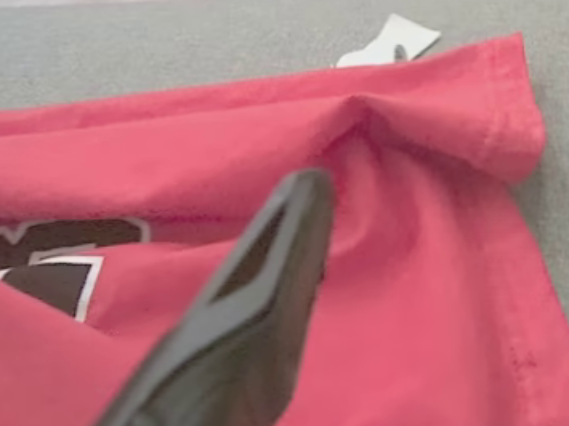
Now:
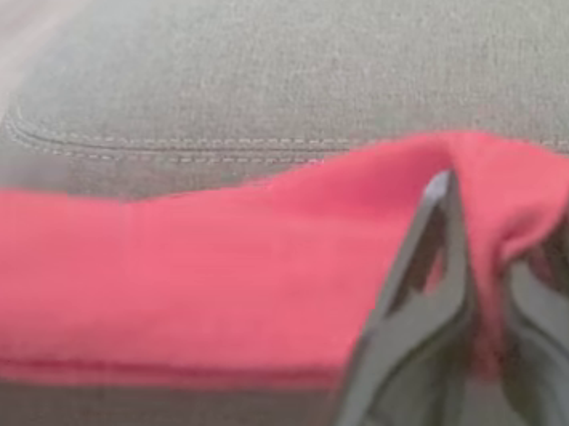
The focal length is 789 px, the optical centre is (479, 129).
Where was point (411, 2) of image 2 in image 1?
out of view
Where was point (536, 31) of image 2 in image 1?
out of view
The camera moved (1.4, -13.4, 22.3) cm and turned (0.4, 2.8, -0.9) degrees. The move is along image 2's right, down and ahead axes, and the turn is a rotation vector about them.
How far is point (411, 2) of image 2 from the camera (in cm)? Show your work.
In image 1: out of view, so can't triangulate
Depth by eye ≈ 40.0 cm
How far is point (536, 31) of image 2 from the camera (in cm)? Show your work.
In image 1: out of view, so can't triangulate
Depth by eye ≈ 37.9 cm
